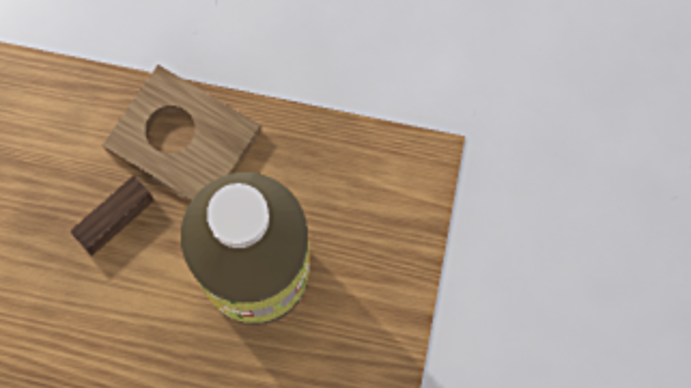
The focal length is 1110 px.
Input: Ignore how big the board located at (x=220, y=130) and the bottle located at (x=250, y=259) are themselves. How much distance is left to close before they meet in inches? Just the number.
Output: 0.6
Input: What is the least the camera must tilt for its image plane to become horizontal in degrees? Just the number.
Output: 13
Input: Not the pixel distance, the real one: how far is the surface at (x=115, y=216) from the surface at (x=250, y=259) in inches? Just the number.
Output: 6.7
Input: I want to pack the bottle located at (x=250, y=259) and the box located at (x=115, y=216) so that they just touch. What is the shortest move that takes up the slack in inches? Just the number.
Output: 1.9
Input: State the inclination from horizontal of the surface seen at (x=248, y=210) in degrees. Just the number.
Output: 0
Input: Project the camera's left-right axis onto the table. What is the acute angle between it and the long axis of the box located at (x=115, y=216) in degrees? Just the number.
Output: 44
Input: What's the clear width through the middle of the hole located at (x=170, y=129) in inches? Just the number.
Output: 1.3
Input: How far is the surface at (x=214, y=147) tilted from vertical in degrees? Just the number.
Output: 90
